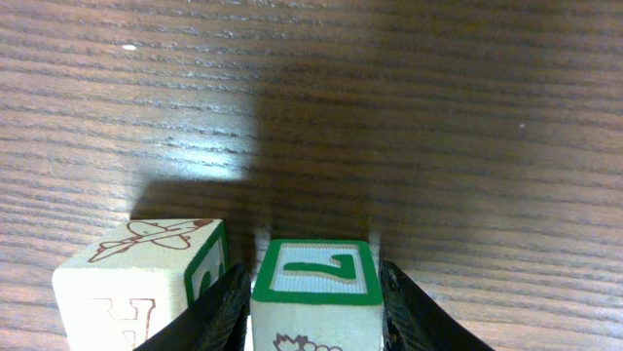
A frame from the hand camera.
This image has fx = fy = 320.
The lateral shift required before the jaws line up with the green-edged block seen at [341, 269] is 0.9 centimetres to the right.
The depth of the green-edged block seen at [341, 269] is 8.1 centimetres.
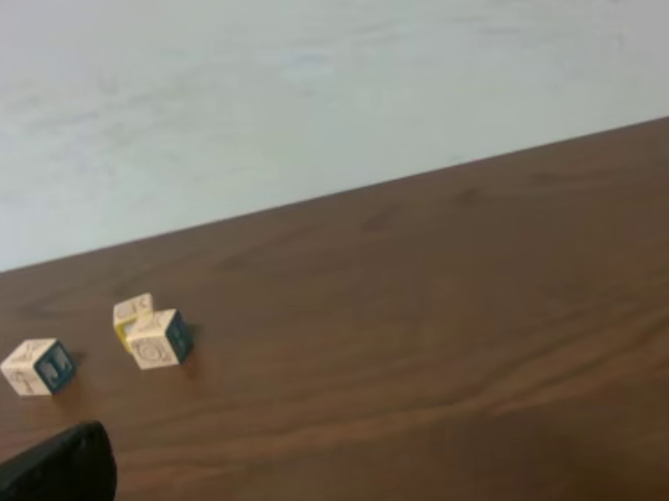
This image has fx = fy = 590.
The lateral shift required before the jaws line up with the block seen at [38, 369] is 25.0 centimetres to the left.
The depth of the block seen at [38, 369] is 40.8 centimetres.
